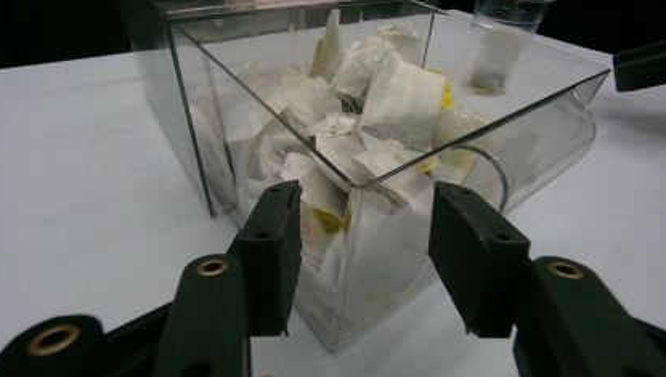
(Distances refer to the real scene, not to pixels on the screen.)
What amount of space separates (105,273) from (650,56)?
430 mm

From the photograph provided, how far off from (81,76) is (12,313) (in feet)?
0.93

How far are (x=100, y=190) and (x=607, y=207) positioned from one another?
33.6cm

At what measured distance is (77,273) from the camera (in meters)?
0.17

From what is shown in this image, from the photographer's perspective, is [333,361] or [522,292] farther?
[333,361]

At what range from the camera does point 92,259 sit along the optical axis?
0.18 m

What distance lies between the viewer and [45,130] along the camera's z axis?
0.27 metres

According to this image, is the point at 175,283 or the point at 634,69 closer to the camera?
the point at 175,283

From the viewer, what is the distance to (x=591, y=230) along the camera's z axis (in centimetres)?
21.6

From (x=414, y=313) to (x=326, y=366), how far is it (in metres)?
0.05

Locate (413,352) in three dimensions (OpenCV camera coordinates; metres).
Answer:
(0.035, 0.072, 0.152)

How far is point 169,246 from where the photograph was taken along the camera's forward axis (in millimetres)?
191

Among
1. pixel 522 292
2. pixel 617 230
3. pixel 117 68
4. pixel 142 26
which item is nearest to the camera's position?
pixel 522 292

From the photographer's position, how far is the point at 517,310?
2.72 inches

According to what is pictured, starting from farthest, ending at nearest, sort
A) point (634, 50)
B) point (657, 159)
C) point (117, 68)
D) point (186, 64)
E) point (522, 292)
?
point (117, 68) > point (634, 50) > point (657, 159) > point (186, 64) > point (522, 292)

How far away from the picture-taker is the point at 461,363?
149mm

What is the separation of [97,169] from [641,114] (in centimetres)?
48.6

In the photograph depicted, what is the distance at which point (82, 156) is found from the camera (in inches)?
9.81

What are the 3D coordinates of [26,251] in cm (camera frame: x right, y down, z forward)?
(-16.3, 3.3, 18.4)

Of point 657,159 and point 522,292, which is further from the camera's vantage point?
point 657,159

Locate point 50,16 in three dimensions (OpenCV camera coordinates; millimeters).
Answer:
(-1111, -676, 1362)

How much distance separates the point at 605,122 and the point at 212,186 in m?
0.36

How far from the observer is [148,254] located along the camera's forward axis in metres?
0.19
